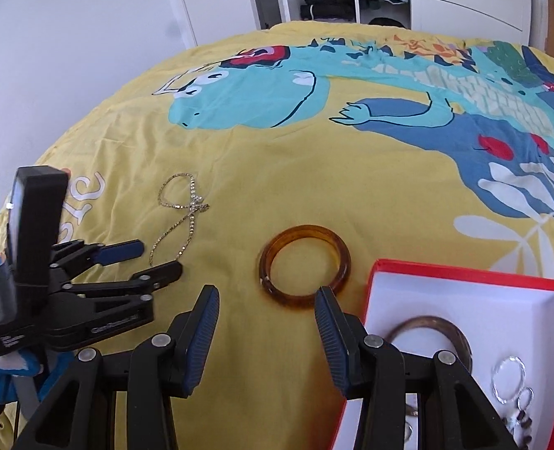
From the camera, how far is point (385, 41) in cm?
59.4

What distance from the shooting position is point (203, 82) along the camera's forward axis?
512mm

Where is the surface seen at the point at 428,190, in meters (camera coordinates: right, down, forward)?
(0.153, -0.035, 0.226)

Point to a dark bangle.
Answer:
(452,328)

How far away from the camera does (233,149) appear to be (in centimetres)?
31.3

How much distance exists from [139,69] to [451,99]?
6.718ft

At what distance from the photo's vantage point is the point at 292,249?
0.726 ft

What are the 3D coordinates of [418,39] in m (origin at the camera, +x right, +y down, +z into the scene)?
(0.502, -0.643, 0.614)

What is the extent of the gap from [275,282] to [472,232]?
19.0 centimetres

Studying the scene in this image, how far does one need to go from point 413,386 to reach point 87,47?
6.628 feet

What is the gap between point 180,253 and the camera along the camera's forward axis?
0.233 meters

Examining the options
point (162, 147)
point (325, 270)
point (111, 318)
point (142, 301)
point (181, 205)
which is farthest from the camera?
point (162, 147)

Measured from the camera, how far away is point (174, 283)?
0.709 ft

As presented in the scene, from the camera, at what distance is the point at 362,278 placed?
0.190 meters

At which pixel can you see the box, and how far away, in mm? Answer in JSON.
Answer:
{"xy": [468, 305], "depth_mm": 155}

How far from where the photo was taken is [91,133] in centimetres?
48.4

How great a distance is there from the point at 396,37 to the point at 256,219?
88.7cm

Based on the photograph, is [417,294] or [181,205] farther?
[181,205]

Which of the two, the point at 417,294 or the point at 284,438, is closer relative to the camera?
the point at 284,438
